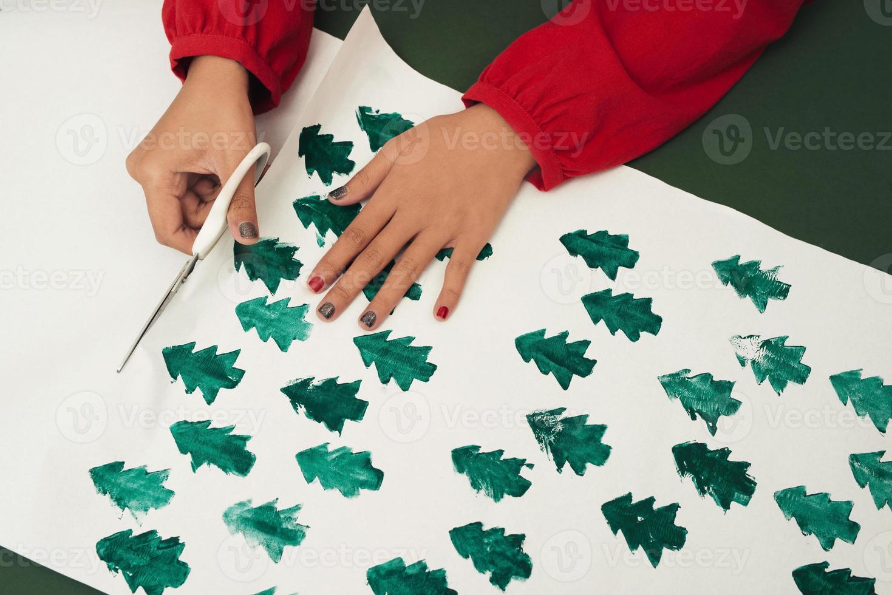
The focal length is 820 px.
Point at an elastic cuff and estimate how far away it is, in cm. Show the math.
Position in the image: (231, 53)
Opposite edges: (177, 38), (281, 89)
Size in pixels = √((281 - 177)² + (89 - 38)²) = 116 px
Physical size ≈ 8.0 cm
Depth = focal length · physical size / size in pixels = 820 · 8.0 / 116 = 56.6 cm
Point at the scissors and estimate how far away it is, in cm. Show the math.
Position in the image: (207, 234)
Opposite edges: (119, 371), (266, 142)
Size in pixels = √((266 - 119)² + (371 - 142)²) = 272 px
Physical size ≈ 17.3 cm
Depth = focal length · physical size / size in pixels = 820 · 17.3 / 272 = 52.2 cm
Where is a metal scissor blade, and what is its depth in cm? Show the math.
Position in the image: (161, 305)
Opposite edges: (118, 371), (197, 254)
Size in pixels = √((197 - 118)² + (371 - 254)²) = 141 px
Physical size ≈ 9.1 cm
Depth = focal length · physical size / size in pixels = 820 · 9.1 / 141 = 52.9 cm
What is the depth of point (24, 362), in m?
0.534
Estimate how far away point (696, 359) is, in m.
0.549
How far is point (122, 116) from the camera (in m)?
0.614
